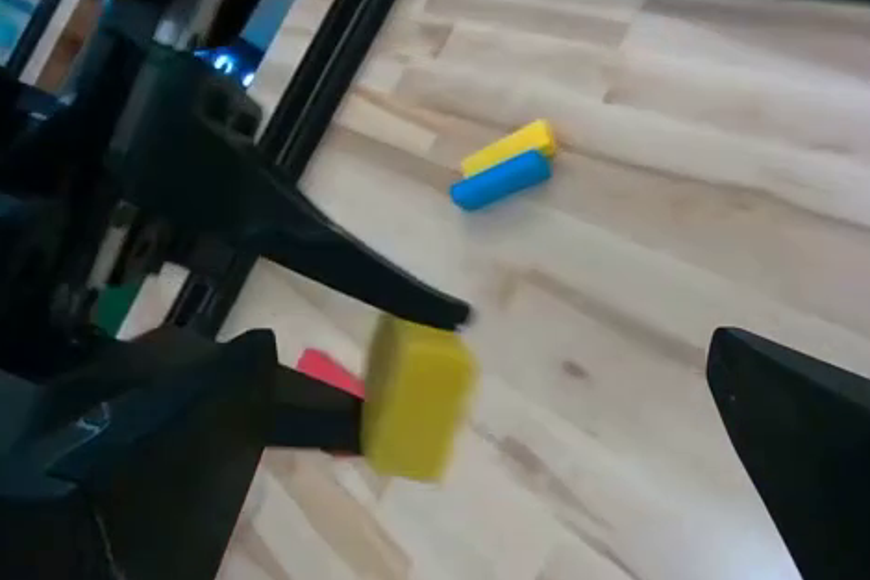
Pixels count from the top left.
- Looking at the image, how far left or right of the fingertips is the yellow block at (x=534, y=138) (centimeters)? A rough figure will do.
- 5 cm right
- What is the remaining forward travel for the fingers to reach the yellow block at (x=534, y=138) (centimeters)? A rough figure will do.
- approximately 35 cm
